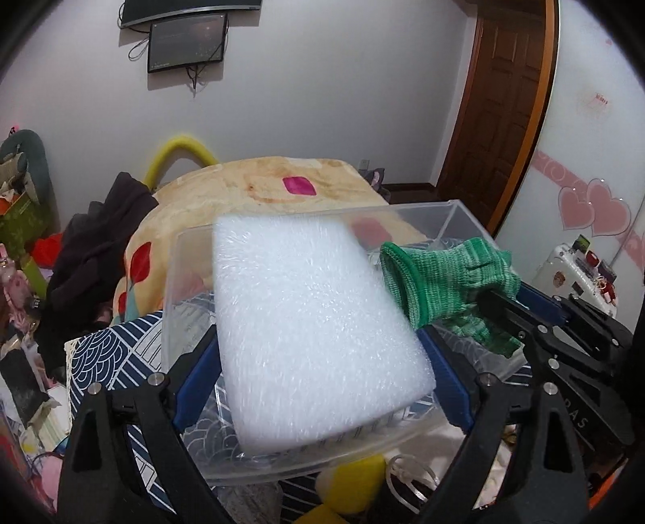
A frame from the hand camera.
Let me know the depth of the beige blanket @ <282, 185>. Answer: 678 mm.
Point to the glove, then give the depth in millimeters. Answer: <444, 282>, 138 mm
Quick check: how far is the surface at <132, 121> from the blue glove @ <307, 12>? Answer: Not in the image.
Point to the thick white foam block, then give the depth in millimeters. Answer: <311, 323>, 95 mm
